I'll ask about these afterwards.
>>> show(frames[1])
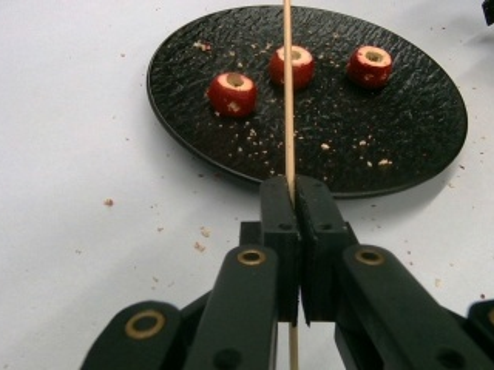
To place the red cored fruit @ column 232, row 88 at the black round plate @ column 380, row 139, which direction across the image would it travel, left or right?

Right.

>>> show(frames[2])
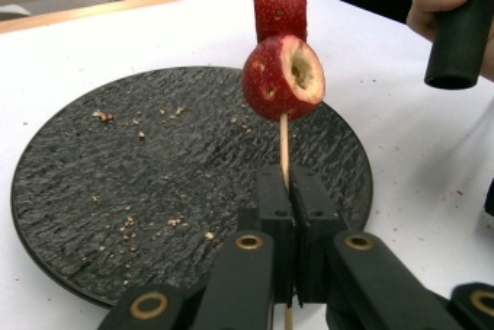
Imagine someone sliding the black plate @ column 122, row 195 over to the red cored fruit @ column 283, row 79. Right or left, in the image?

Right.

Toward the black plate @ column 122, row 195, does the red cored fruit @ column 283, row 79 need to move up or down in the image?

Down.

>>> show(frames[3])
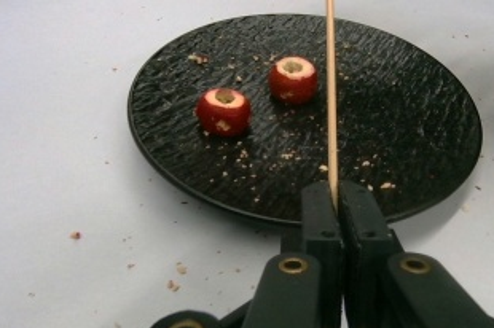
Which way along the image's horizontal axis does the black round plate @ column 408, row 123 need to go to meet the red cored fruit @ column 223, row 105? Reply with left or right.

Left.

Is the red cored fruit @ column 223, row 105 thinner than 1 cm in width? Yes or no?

No.

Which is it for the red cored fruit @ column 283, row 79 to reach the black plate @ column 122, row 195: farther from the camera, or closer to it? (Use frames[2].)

Farther.

